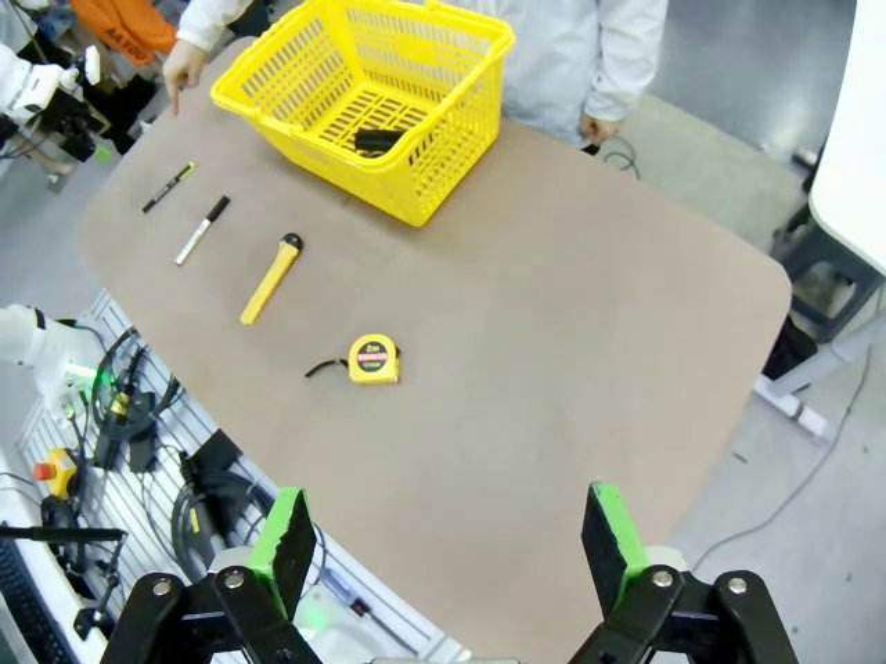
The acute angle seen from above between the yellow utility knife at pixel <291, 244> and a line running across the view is 62°.
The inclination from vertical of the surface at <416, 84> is 6°.
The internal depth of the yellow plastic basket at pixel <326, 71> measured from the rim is 18.3 cm.
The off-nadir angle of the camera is 23°.
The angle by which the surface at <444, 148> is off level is 79°.
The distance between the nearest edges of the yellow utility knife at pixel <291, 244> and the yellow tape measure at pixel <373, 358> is 12.3 cm.
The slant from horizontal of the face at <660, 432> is 0°.
